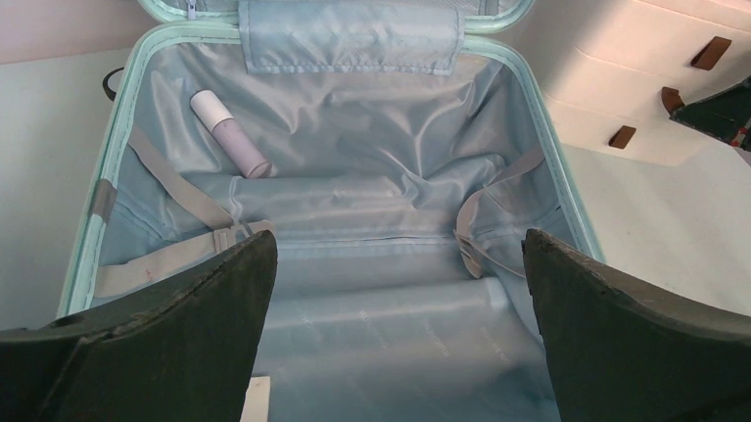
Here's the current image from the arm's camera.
(1) If the gripper were to line up with the lilac bottle at pixel (231, 134), would it shift left or right?
Solution: Left
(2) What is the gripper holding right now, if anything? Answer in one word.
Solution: Nothing
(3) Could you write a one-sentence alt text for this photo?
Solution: Two dark gripper fingers reach over an open, blue-lined suitcase that is nearly empty.
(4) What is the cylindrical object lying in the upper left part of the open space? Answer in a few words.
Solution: A lilac bottle with a paler end
